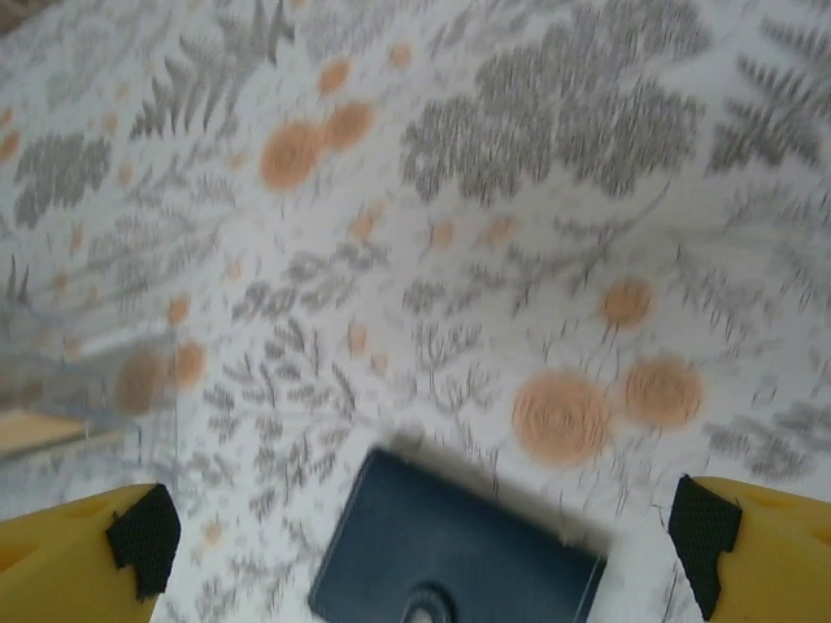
<question>In the direction the gripper is pointing, how far off is the card holder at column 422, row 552? Measure in millimetres. Return JSON.</question>
<answer>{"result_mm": 75}</answer>
<question>Looking at the wrist camera feed, what's the up/down separation between the card holder and the gripper's pointing line? Measure in millimetres. Return JSON. Use signs: + is down.</question>
<answer>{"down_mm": 103}</answer>
